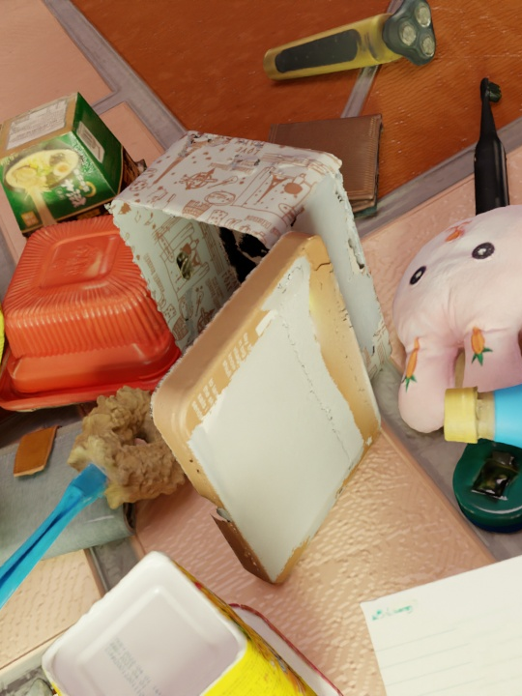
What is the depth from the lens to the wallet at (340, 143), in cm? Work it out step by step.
Opposite edges: (267, 138), (380, 138)
True span across the view ≈ 9.5 cm
Span in the image = 380 − 267 = 113 px
Focal length ≈ 890 px
Depth = focal length × true span ÷ span in the image = 890 × 9.5 ÷ 113 = 74.8 cm
